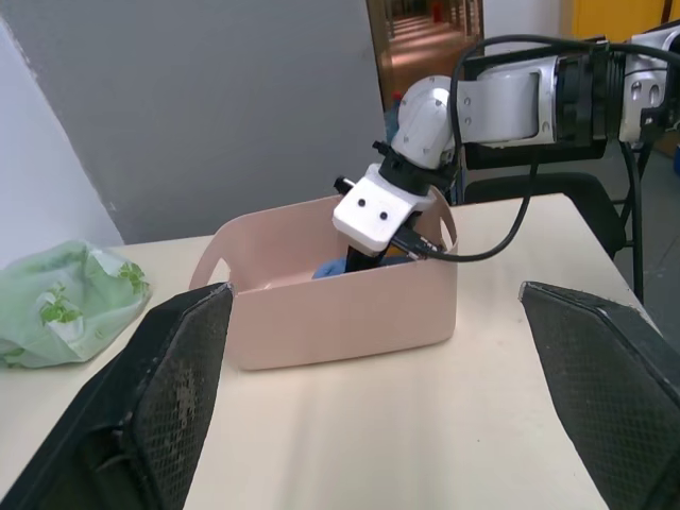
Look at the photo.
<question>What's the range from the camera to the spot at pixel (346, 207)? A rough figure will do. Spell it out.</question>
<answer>Thirty-two centimetres.</answer>
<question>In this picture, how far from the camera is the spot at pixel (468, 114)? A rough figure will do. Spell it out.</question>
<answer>Thirty centimetres.</answer>
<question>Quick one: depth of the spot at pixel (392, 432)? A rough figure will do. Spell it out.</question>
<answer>Thirty-two centimetres.</answer>
